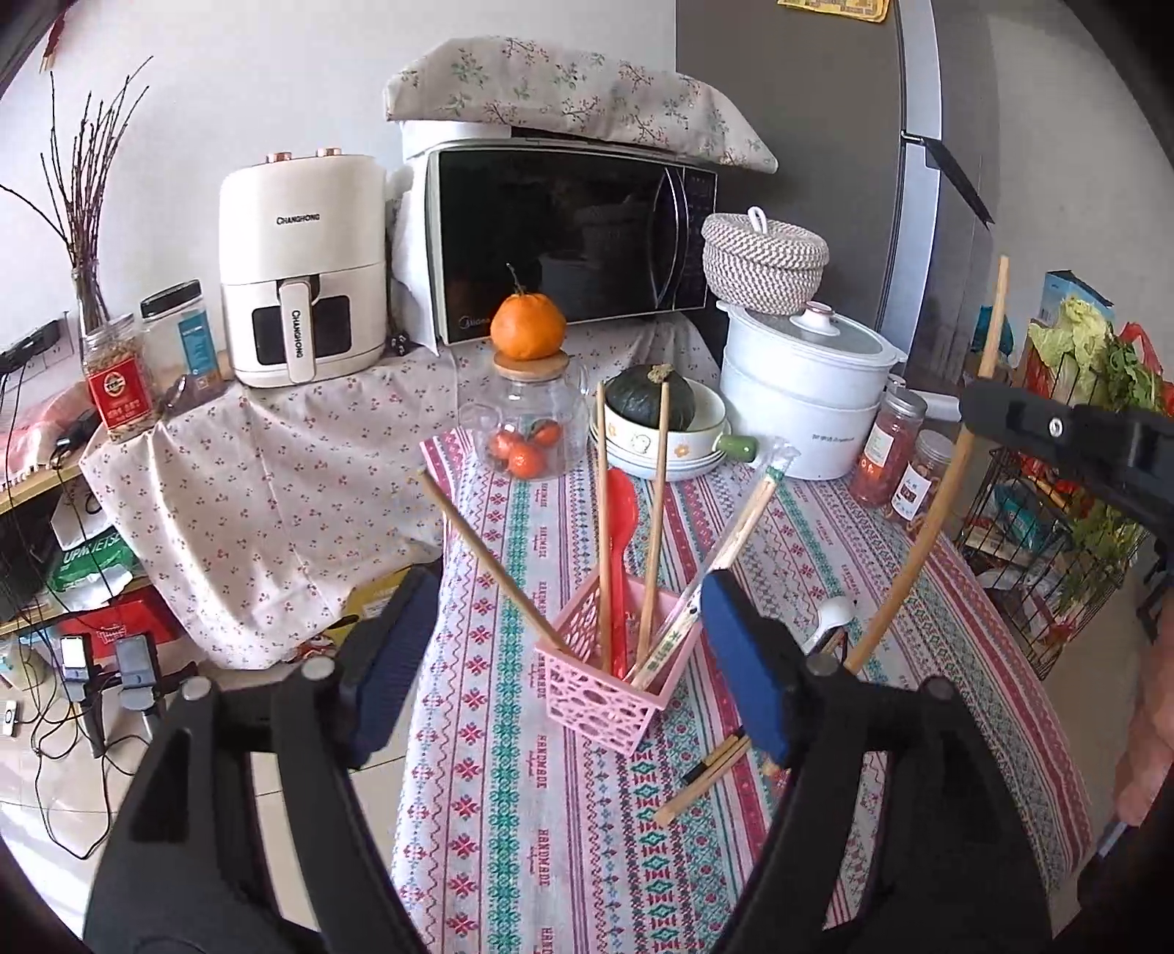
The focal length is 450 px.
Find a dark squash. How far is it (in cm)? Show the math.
Position in the image: (633, 392)
Endpoints: (606, 397), (694, 397)
Size in the image = 694 - 606 = 88 px
Actual size ≈ 10.0 cm
Depth = focal length · actual size / size in the image = 450 · 10.0 / 88 = 51.1 cm
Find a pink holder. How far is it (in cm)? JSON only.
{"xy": [588, 700], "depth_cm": 23.6}
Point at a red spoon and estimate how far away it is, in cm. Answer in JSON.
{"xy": [621, 494], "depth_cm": 26.8}
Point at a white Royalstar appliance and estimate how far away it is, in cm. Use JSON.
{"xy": [303, 276], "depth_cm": 42.6}
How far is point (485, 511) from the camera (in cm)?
45.3
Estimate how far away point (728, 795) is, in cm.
22.2
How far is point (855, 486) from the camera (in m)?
0.482
